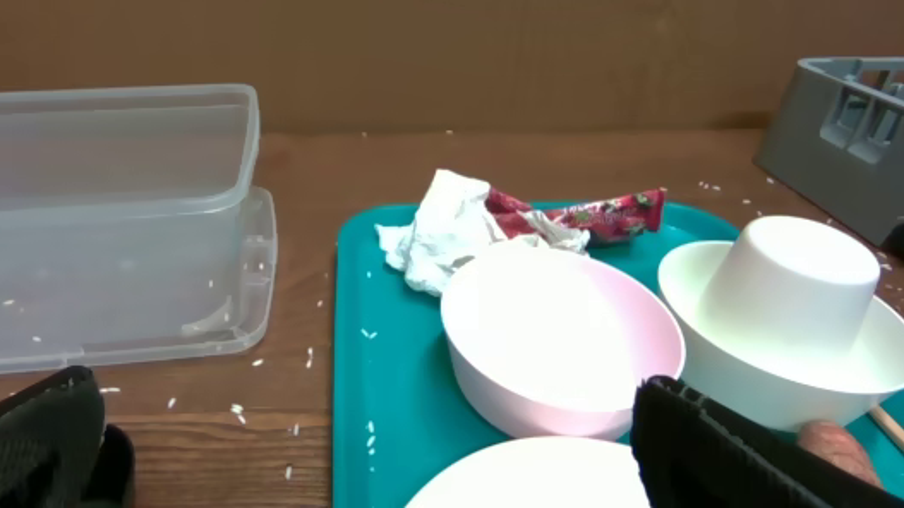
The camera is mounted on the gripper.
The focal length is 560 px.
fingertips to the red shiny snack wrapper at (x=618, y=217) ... 342 mm.
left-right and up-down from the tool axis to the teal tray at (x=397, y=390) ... Right 15 mm, down 155 mm.
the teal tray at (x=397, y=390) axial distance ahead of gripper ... 158 mm.
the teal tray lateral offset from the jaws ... Right 15 mm.
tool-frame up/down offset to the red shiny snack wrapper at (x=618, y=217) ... Down 109 mm.
